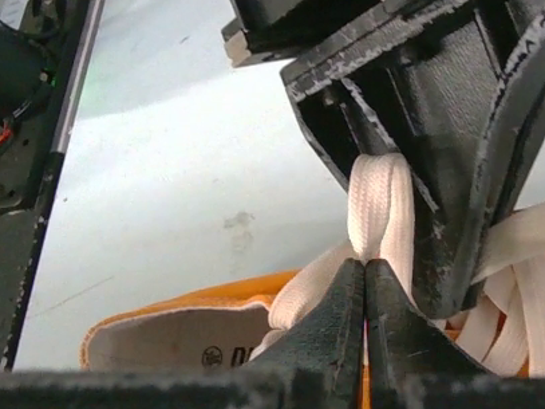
Along the camera's viewing axis, the spot at pixel [18, 156] is 453 millimeters out.
Judging by eye, the spot at pixel [95, 305] is 370 millimeters from the camera.
The front-to-back separation from the spot at pixel [380, 317] back to the spot at pixel [488, 77] is 27 millimeters.
The depth of the spot at pixel [182, 157] is 373 millimeters.
The distance from the camera to the spot at pixel [387, 331] comes out to 93 millimeters.
The camera sees the spot at pixel [189, 220] at a depth of 351 millimeters.
Between the spot at pixel [189, 220] and the spot at pixel [380, 317], the distance is 259 millimeters.
